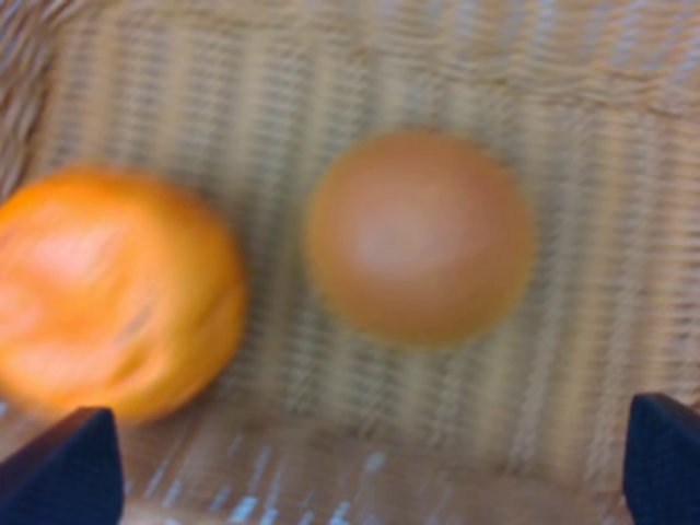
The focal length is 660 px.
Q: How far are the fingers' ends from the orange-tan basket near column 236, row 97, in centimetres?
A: 14.0 centimetres.
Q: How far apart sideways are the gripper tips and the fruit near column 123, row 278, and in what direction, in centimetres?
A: 5.9 centimetres to the left.
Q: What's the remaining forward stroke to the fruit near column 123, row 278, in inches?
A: 1.9 inches.
